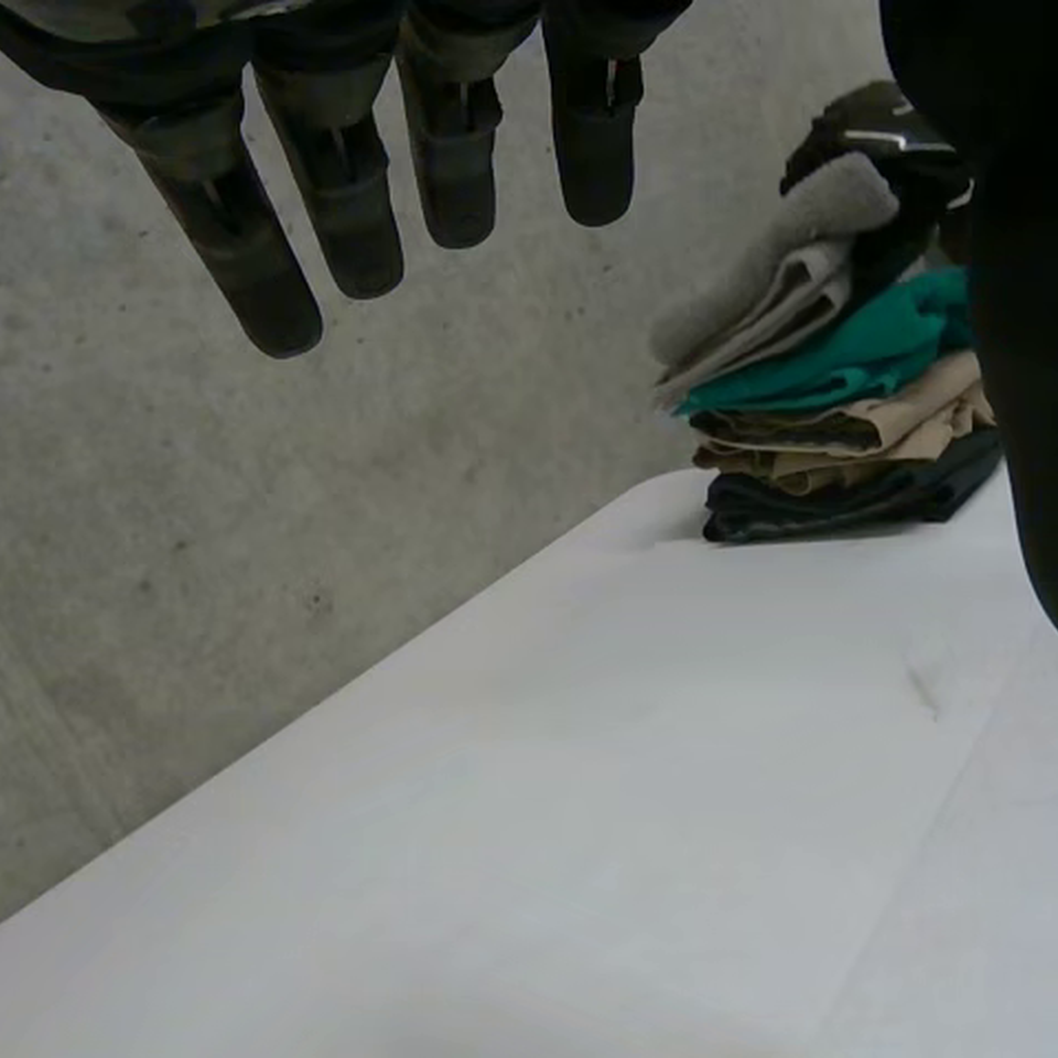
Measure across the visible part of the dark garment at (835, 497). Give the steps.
Real size ~ 21.0 cm
Edges: (710, 519), (992, 470)
Size in pixels = sqrt((992 - 710)**2 + (519 - 470)**2) = 286 px
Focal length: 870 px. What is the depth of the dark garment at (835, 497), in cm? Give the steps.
Depth = focal length * real size / size in pixels = 870 * 21.0 / 286 = 63.9 cm
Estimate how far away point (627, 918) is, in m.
0.34
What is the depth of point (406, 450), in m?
0.81
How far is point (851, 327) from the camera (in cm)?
57.1
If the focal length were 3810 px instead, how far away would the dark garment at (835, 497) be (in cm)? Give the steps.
Depth = focal length * real size / size in pixels = 3810 * 21.0 / 286 = 279.8 cm
